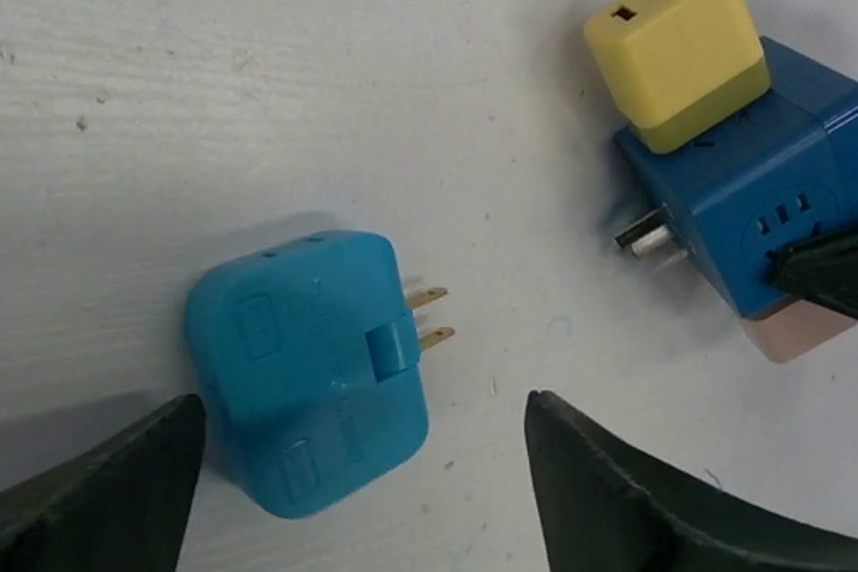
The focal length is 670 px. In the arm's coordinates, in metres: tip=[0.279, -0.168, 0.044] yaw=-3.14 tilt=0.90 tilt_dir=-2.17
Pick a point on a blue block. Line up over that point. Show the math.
Blue block: at (797, 166)
Spot straight below the gripper: (323, 382)
Error right in the picture ≈ 0.134 m
Error up in the picture ≈ 0.055 m
Picture right, in the arm's axes = (cos(yaw), sin(yaw)) = (cos(-3.14), sin(-3.14)) = (-1.000, -0.002)
Picture up, in the arm's axes = (-sin(yaw), cos(yaw)) = (0.002, -1.000)
Move = error right × picture right + error up × picture up = 0.134 × (-1.000, -0.002) + 0.055 × (0.002, -1.000) = (-0.134, -0.055) m
New position = tip + move = (0.279, -0.168) + (-0.134, -0.055) = (0.145, -0.223) m
Distance to move = √((-0.134)² + (-0.055)²) = 0.145 m
Lined up to begin with (within 0.02 m)? 0.145 ≥ 0.02, so no
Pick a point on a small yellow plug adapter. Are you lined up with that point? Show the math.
Small yellow plug adapter: at (675, 47)
Spot straight below the gripper: (323, 382)
Error right in the picture ≈ 0.111 m
Error up in the picture ≈ 0.091 m
Picture right, in the arm's axes = (cos(yaw), sin(yaw)) = (cos(-3.14), sin(-3.14)) = (-1.000, -0.002)
Picture up, in the arm's axes = (-sin(yaw), cos(yaw)) = (0.002, -1.000)
Move = error right × picture right + error up × picture up = 0.111 × (-1.000, -0.002) + 0.091 × (0.002, -1.000) = (-0.111, -0.091) m
New position = tip + move = (0.279, -0.168) + (-0.111, -0.091) = (0.168, -0.259) m
Distance to move = √((-0.111)² + (-0.091)²) = 0.144 m
Lined up (within 0.02 m)? 0.144 ≥ 0.02, so no
